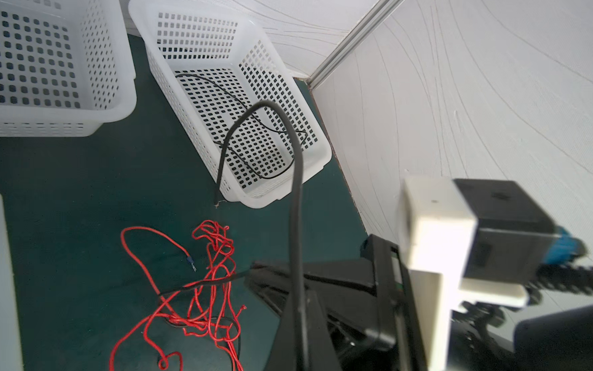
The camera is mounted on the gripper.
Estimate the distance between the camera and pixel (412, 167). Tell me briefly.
0.596 m or so.
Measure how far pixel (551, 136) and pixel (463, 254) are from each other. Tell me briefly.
Somewhere around 0.542 m.
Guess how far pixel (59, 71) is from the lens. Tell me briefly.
0.316 m, roughly.
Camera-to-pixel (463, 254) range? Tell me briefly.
0.086 m from the camera.
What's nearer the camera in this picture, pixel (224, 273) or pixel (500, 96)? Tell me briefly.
Pixel (224, 273), it seems.
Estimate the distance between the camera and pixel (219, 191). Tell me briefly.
0.411 m or so.
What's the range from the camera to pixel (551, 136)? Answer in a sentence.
That's 0.416 m.
